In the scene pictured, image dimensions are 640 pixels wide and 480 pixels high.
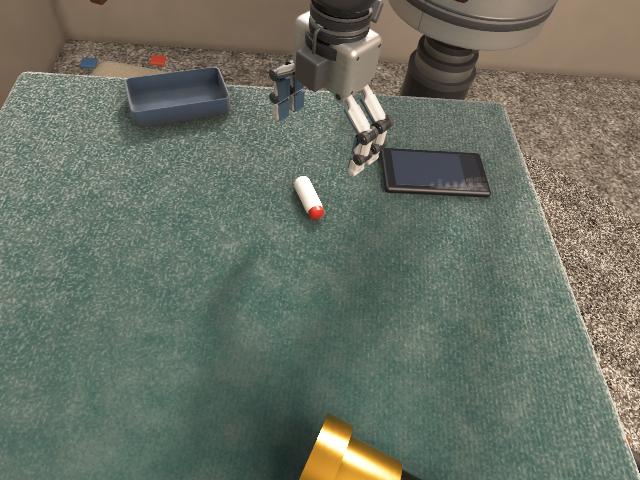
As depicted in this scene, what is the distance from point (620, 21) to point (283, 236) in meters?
2.107

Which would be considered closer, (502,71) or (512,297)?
(512,297)

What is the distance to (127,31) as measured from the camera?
2029mm

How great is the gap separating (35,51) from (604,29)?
7.584ft

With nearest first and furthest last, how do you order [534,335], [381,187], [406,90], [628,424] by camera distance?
[534,335] → [381,187] → [406,90] → [628,424]

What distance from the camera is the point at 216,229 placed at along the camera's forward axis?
0.691 m

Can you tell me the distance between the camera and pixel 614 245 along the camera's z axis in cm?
169.1

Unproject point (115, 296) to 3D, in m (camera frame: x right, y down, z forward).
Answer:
(-0.262, 0.072, 0.616)

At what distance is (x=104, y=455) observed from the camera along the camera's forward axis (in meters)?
0.510

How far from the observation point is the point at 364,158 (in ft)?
1.858

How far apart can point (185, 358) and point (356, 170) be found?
30.7cm

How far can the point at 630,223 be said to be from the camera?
5.769 ft

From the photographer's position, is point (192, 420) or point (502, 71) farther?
point (502, 71)

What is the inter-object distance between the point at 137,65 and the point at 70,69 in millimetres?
258

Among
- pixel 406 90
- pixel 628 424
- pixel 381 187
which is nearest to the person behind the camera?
pixel 381 187

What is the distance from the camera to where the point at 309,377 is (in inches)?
22.83

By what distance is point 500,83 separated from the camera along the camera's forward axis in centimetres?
217.4

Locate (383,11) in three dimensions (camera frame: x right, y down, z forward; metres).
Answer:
(0.262, -0.941, 1.984)

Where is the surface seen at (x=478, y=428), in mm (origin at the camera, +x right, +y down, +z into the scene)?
(186, 221, 565)

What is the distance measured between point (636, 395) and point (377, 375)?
1181 millimetres

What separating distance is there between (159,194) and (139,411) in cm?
31.7

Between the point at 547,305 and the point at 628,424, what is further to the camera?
the point at 628,424

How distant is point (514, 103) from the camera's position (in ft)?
6.889
